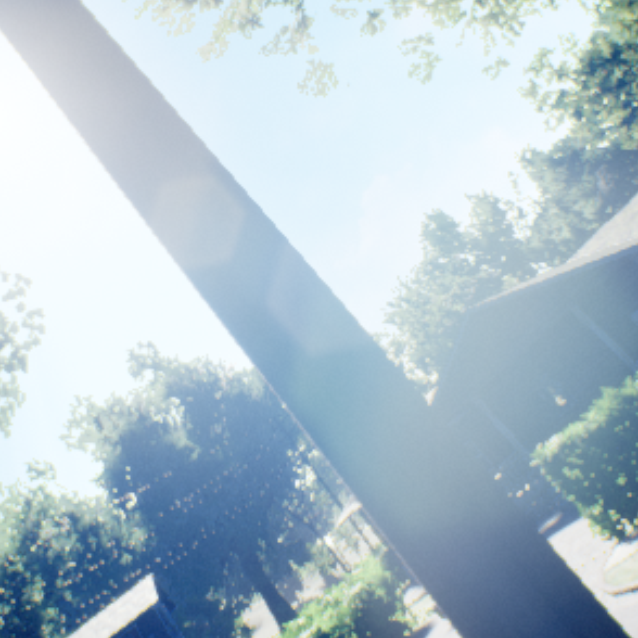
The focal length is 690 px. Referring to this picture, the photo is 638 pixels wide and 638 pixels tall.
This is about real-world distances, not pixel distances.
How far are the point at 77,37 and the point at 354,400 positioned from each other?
3.44 ft

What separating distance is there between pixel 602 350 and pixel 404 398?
29.0 m

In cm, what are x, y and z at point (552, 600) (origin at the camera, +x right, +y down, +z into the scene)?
(34, 42, 114)

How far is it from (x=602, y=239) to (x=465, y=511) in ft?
105

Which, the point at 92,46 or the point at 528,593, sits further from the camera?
the point at 92,46

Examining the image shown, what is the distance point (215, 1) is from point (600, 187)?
7091cm

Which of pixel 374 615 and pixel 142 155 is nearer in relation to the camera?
pixel 142 155

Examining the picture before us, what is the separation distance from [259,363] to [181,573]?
8668 centimetres

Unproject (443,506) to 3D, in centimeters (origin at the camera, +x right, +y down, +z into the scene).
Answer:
(19, 30, 119)

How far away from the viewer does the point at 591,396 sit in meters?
28.9

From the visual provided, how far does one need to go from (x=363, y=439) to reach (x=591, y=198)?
287 ft

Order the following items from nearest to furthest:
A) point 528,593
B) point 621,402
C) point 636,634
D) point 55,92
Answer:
point 528,593 → point 55,92 → point 636,634 → point 621,402

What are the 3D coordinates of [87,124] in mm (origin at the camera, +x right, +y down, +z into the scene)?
(-525, -441, 1486)

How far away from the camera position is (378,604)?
79.7 feet

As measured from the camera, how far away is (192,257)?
1.38 metres

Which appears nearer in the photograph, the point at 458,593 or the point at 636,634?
the point at 458,593

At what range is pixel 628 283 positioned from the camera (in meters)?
27.1

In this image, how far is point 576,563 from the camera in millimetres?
16422

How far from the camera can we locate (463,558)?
1172mm

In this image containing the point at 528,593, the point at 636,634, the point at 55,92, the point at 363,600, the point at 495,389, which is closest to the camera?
the point at 528,593

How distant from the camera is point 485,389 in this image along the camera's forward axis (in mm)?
28102

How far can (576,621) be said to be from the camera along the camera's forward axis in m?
1.14

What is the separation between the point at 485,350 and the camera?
25.5 metres
